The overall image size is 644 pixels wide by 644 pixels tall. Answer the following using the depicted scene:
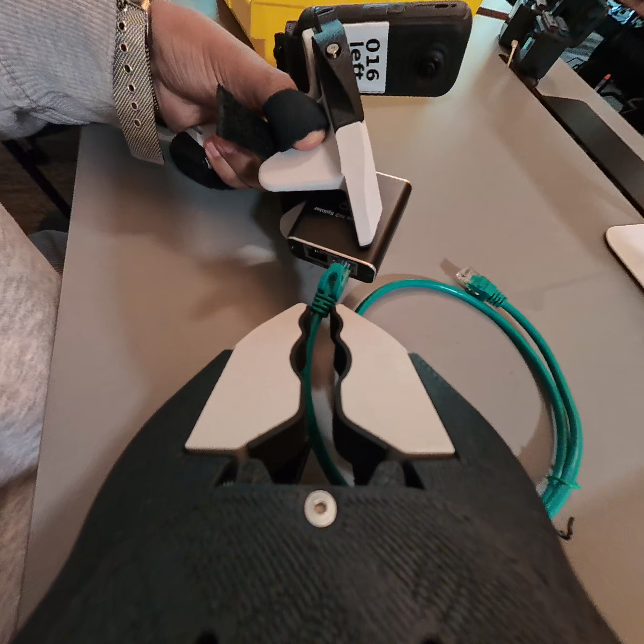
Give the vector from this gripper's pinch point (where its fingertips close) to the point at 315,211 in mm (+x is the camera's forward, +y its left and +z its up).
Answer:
(6, 3, 55)

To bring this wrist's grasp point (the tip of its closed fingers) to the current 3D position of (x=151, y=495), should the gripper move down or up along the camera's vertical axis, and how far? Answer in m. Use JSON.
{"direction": "down", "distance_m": 0.043}

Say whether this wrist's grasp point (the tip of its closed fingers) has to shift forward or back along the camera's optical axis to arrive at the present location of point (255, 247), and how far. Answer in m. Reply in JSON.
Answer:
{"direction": "forward", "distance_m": 0.053}

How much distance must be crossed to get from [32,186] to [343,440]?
147.8cm

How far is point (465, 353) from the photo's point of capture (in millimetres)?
197

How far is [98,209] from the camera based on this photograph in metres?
0.18

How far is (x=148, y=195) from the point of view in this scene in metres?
0.20

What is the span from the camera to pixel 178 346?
15.8 cm

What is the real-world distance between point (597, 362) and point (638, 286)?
0.13 metres

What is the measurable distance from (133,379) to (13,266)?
0.09m

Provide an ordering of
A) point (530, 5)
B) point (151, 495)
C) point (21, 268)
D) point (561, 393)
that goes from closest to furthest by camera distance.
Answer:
point (151, 495) < point (21, 268) < point (561, 393) < point (530, 5)

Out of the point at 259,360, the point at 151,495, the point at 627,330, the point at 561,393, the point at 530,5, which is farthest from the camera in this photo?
the point at 530,5

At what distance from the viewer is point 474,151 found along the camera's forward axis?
0.32m

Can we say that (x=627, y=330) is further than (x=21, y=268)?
Yes

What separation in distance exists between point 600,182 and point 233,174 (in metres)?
0.46

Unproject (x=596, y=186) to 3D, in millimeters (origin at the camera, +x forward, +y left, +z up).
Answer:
(339, -344, 170)

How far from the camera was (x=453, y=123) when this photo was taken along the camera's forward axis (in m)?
0.34

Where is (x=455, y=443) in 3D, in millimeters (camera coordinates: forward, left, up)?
(67, -33, -30)

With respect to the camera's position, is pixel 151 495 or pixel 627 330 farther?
pixel 627 330

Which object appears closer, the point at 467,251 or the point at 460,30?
the point at 460,30

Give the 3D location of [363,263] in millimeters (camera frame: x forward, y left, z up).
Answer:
(138, -21, 30)

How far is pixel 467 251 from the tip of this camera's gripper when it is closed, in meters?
0.17

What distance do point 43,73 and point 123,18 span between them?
0.07 meters

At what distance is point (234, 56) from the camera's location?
142mm

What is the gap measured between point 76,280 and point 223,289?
83 mm

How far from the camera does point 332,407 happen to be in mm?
161

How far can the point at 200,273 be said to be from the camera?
181 millimetres
